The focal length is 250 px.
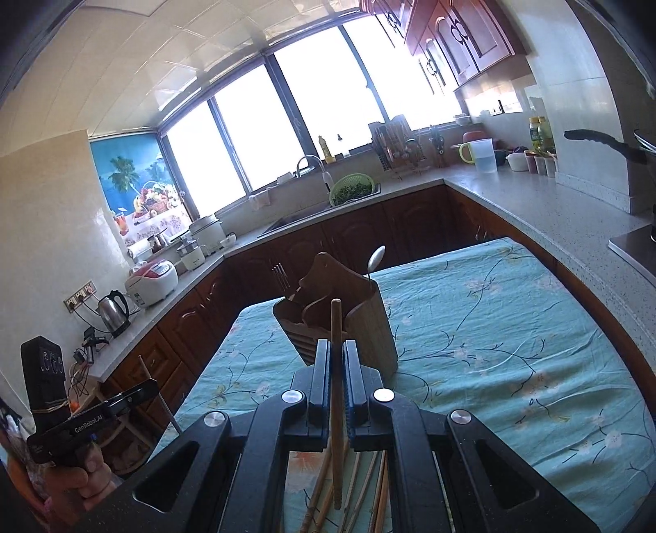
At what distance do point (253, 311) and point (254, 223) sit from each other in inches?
64.76

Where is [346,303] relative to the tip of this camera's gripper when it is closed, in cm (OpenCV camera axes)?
(1.5, -0.8, 18.2)

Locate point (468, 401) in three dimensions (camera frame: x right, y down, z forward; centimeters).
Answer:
(15.2, 13.6, 23.1)

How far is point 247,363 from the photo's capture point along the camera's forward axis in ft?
1.483

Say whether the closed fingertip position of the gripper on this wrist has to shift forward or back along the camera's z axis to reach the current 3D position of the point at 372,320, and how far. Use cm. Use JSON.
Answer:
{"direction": "forward", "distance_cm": 14.4}

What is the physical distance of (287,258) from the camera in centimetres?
151.0

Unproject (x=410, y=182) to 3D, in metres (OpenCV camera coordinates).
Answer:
(0.408, -0.518, 1.224)

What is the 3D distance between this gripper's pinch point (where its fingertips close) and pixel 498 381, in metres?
0.225

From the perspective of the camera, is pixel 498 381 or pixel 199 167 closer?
pixel 498 381

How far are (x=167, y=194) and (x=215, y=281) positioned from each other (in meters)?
1.215

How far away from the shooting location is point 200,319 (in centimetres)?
123.8

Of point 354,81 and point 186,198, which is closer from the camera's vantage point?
point 354,81

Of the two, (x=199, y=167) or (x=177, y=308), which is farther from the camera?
(x=199, y=167)

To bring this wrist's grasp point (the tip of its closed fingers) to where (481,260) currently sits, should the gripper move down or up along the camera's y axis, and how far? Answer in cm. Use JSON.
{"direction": "up", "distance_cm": 7.7}

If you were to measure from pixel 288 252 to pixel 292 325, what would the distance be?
1202 millimetres

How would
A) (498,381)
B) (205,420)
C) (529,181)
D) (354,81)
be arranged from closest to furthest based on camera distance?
(205,420), (498,381), (529,181), (354,81)

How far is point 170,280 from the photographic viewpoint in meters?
1.162

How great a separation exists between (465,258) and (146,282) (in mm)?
1359

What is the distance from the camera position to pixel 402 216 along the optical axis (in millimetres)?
1227

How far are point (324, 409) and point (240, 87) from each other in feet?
8.138

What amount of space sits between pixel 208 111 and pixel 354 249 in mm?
1910

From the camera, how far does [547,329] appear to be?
0.806ft

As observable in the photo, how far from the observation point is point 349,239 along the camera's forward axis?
1.364 meters

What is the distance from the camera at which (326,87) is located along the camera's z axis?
1636mm

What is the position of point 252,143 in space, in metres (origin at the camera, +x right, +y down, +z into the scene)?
(-0.715, -1.217, 1.921)

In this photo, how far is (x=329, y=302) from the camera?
0.311m

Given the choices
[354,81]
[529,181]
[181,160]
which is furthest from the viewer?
[181,160]
